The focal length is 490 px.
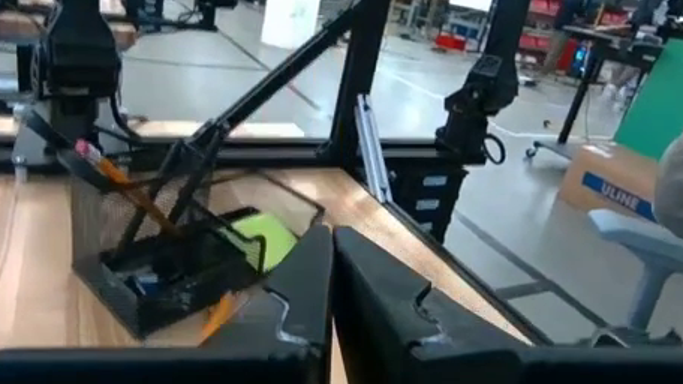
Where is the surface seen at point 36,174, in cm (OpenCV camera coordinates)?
(-34.5, -1.9, 51.6)

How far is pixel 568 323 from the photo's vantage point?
205.4 centimetres

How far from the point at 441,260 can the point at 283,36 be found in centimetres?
401.5

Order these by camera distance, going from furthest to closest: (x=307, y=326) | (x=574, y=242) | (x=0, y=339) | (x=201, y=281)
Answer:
(x=574, y=242)
(x=201, y=281)
(x=0, y=339)
(x=307, y=326)

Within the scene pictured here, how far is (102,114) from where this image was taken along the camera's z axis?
0.553m

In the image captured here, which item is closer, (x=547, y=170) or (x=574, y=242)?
(x=574, y=242)

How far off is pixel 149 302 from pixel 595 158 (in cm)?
309.4

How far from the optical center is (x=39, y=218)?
1.476 ft

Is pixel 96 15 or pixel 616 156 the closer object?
pixel 96 15

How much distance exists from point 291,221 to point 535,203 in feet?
9.439

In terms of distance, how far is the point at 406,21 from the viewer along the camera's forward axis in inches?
218.78

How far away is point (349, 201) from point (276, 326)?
1.844 ft

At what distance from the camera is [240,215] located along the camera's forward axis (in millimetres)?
523

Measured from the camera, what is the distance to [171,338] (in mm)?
355

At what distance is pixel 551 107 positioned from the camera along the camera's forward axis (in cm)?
494.5

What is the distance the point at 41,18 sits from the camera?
1319mm

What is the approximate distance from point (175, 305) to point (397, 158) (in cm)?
46.7

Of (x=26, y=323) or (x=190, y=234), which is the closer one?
(x=26, y=323)

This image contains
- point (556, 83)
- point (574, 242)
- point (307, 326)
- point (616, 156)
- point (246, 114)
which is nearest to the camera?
point (307, 326)

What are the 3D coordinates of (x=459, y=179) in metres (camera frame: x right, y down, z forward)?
(0.194, -0.022, 0.833)

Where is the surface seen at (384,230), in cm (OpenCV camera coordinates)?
(4.8, 4.4, 57.5)

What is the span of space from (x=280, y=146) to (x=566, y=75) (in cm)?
536.5

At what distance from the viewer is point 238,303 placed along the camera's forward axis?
0.406 m
